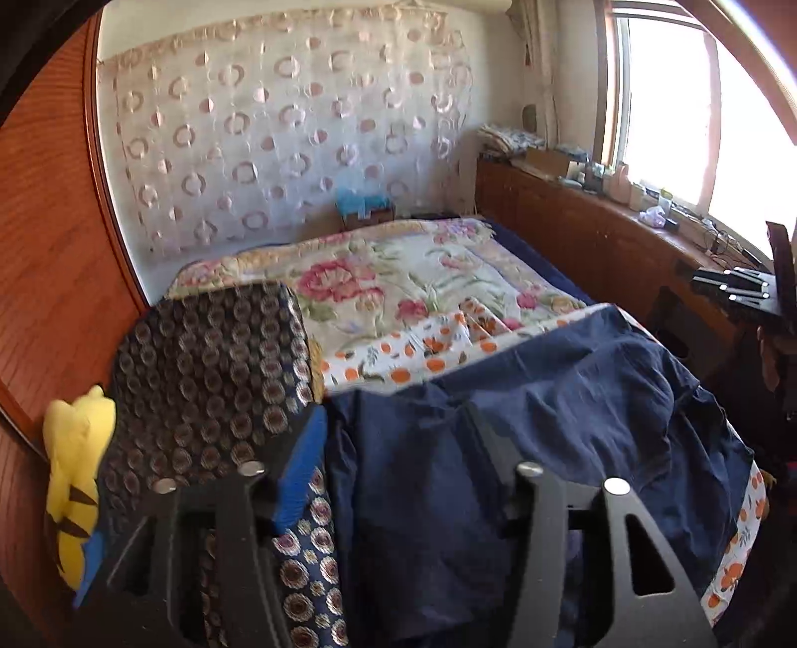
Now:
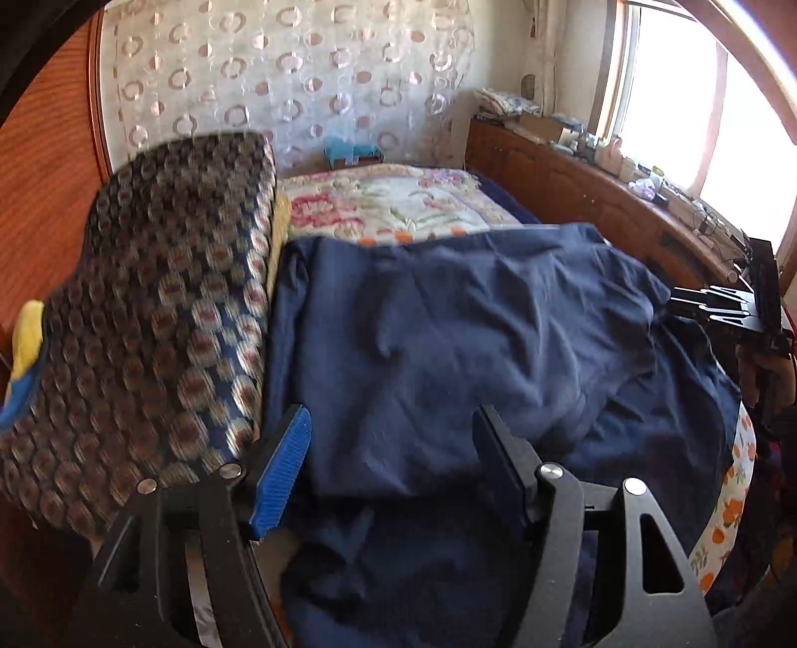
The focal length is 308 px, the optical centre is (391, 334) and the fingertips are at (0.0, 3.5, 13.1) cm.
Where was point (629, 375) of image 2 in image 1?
[645, 483]
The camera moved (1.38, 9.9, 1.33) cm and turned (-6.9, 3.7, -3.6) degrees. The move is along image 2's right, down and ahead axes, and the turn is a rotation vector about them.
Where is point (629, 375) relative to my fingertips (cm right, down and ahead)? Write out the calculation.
In image 1: (645, 483)
Lens distortion: too large to triangulate
Depth by eye ≈ 20.9 cm
Right of the camera ≈ 21.0 cm
Down from the camera ≈ 3.6 cm
Offset = (right, down, depth) − fingertips = (21.0, 3.6, 20.9) − (0.0, 3.5, 13.1) = (21.0, 0.1, 7.8) cm
Between the fingers? no
